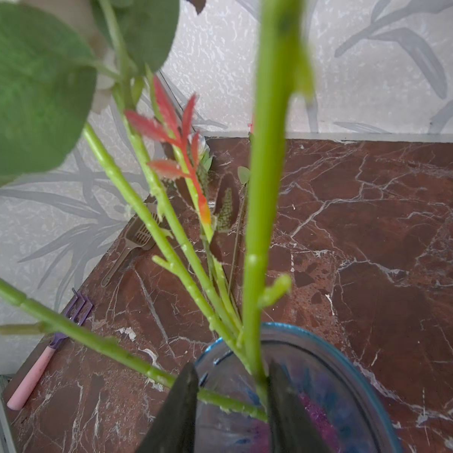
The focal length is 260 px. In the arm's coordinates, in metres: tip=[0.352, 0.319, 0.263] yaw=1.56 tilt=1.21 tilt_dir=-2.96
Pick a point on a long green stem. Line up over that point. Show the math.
Long green stem: at (226, 403)
Going straight down, the gripper lands at: (330, 427)
Error right in the image ≈ -0.021 m
Error up in the image ≈ -0.002 m
Image right, in the arm's axes = (cos(yaw), sin(yaw)) = (cos(1.56), sin(1.56)) = (0.011, 1.000)
Image up, in the arm's axes = (-sin(yaw), cos(yaw)) = (-1.000, 0.011)
Move = error right · image right + error up · image up = -0.021 · (0.011, 1.000) + (-0.002) · (-1.000, 0.011) = (0.002, -0.021) m
Target = tip + move = (0.352, 0.319) + (0.002, -0.021) = (0.354, 0.298) m
Distance to move = √(0.002² + (-0.021)²) = 0.021 m
Lined up already (within 0.02 m)? 0.021 ≥ 0.02, so no
